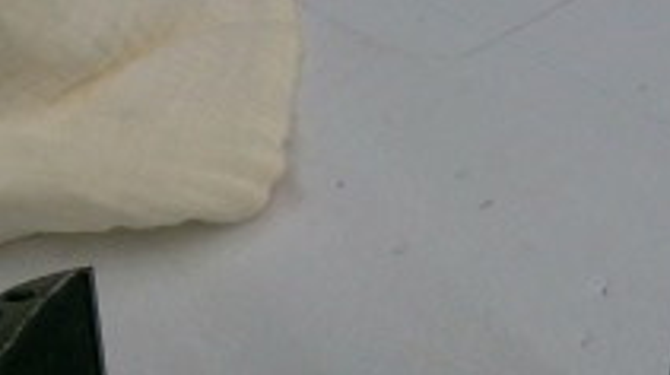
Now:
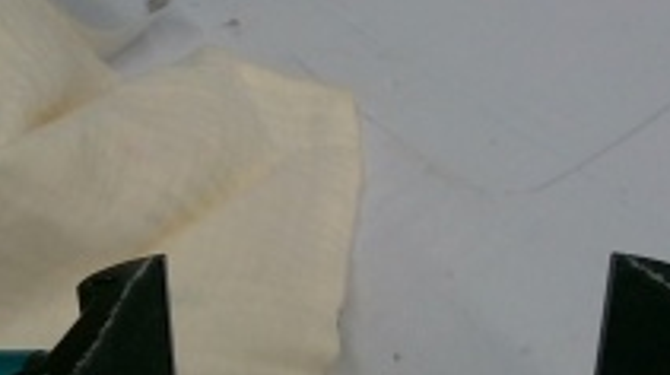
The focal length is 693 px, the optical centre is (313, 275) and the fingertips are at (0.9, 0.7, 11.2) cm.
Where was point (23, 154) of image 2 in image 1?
out of view
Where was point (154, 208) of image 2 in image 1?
[101, 35]
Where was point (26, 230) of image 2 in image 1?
out of view
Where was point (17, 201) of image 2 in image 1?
out of view
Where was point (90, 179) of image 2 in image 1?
out of view
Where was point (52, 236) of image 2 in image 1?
[2, 40]
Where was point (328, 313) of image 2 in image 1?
[274, 139]
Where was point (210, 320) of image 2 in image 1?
[161, 132]
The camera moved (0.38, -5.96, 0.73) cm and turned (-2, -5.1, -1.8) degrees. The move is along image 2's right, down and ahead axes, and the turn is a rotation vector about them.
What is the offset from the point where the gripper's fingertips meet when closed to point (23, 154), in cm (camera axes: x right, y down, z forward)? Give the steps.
In image 1: out of view, so can't triangulate
Depth by eye ≈ 16.3 cm
Right of the camera = (x − centre x) × depth / focal length = (23 − 313) × 16.3 / 693 = -6.8 cm
Down from the camera = (y − centre y) × depth / focal length = (154 − 275) × 16.3 / 693 = -2.8 cm
Offset = (right, down, depth) − fingertips = (-6.8, -2.8, 16.3) − (0.9, 0.7, 11.2) = (-7.7, -3.5, 5.1) cm
Between the fingers? no
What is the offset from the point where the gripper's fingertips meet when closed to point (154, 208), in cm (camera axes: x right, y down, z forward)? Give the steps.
In image 1: (101, 35)
Lens distortion: small
Without the rotation = (101, 35) rotated by (2, 5.1, 1.8) degrees = (172, 8)
Parallax in y = 8 − 208 = -200 px
Pixels from centre = 8 − 275 = -267 px
Depth = (focal length × move down − pixels from centre × move ahead) / parallax = (693 × (-5.96) − (-267) × 0.73) / (-200) = (-4130.28 − (-194.91)) / (-200) = -3935.37 / (-200) = 19.7 cm
Right of the camera = (x − centre x) × depth / focal length = (154 − 313) × 19.7 / 693 = -4.5 cm
Down from the camera = (y − centre y) × depth / focal length = (208 − 275) × 19.7 / 693 = -1.9 cm
Offset = (right, down, depth) − fingertips = (-4.5, -1.9, 19.7) − (0.9, 0.7, 11.2) = (-5.4, -2.6, 8.5) cm
Between the fingers? no
